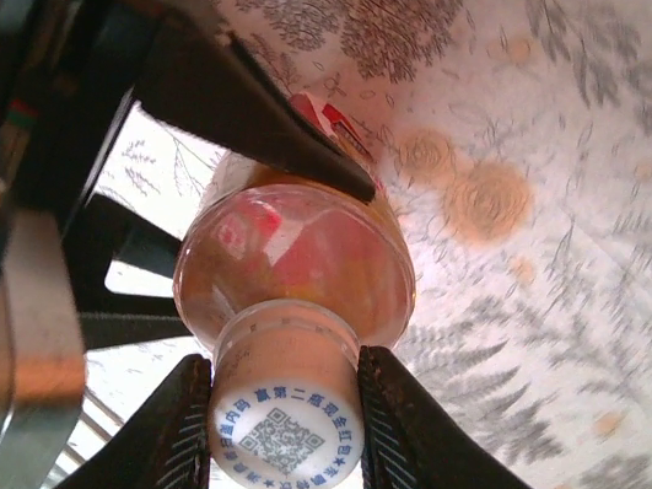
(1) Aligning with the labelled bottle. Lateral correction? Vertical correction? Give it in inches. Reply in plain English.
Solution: The alignment correction needed for the labelled bottle in the gripper's own frame is 0.1 inches right and 0.2 inches up.
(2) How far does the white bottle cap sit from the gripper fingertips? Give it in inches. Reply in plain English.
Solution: The distance from the fingertips to the white bottle cap is 0.9 inches.
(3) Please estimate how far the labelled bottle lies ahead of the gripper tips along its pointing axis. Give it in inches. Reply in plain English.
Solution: The labelled bottle lies ahead of the gripper tips, along the gripper axis, by 1.1 inches.
